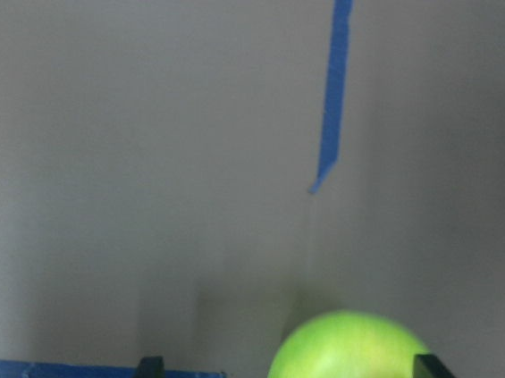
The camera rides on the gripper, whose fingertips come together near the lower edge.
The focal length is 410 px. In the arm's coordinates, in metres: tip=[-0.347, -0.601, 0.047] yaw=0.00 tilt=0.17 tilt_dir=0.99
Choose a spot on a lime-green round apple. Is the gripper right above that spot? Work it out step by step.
Lime-green round apple: at (341, 371)
Going straight down, the gripper lands at: (270, 334)
Gap right in the picture: about 0.033 m
Gap up in the picture: about -0.017 m
Picture right, in the arm's axes = (cos(yaw), sin(yaw)) = (cos(0.00), sin(0.00)) = (1.000, 0.000)
Picture up, in the arm's axes = (-sin(yaw), cos(yaw)) = (0.000, 1.000)
Move = gap right * picture right + gap up * picture up = 0.033 * (1.000, 0.000) + (-0.017) * (0.000, 1.000) = (0.033, -0.017) m
Goal = tip + move = (-0.347, -0.601) + (0.033, -0.017) = (-0.314, -0.618) m
Length of the move = sqrt(0.033^2 + (-0.017)^2) = 0.037 m
Lined up (within 0.02 m)? 0.037 >= 0.02, so no
